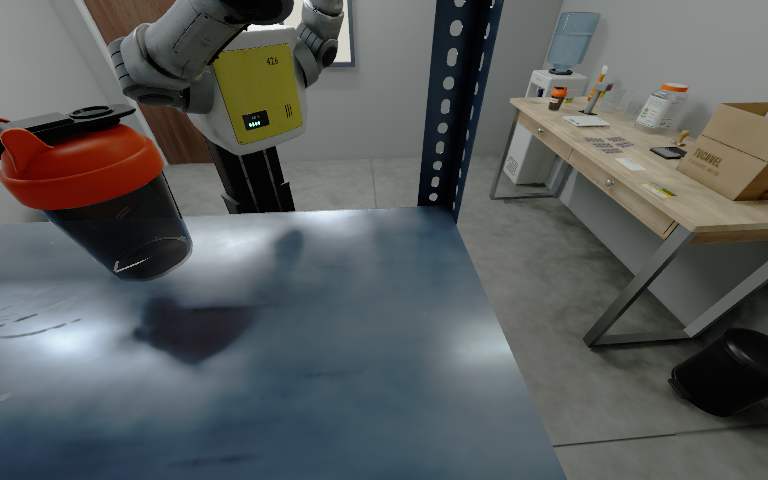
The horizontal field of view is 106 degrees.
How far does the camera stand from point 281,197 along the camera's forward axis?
3.886 ft

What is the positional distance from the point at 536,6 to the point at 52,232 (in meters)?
3.530

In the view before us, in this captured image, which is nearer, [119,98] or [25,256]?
[25,256]

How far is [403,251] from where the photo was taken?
0.999ft

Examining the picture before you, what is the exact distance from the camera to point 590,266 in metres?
2.078

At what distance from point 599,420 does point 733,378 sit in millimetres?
556

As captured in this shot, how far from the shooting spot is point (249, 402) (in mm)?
192

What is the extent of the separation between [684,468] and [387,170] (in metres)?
2.886

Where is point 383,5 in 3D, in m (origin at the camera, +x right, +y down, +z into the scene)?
(-0.004, -2.028, 2.495)

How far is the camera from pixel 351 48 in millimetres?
2650

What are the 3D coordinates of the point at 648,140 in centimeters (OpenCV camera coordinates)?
(145.5, -54.7, 158.7)

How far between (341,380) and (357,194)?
266.5cm

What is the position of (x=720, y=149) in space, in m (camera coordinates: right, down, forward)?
(1.347, -0.362, 1.154)

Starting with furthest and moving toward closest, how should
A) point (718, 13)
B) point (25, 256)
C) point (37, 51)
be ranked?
point (37, 51)
point (718, 13)
point (25, 256)

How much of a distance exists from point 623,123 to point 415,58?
6.056 feet

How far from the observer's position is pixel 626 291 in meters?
1.338

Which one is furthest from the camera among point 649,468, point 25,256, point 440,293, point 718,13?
point 718,13

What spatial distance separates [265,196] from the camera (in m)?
1.124

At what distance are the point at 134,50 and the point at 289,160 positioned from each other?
2.956 m

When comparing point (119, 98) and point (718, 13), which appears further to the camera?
point (119, 98)

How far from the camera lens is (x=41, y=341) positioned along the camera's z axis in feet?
0.739

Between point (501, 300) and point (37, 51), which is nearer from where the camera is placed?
point (501, 300)

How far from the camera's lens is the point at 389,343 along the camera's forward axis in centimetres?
22.5
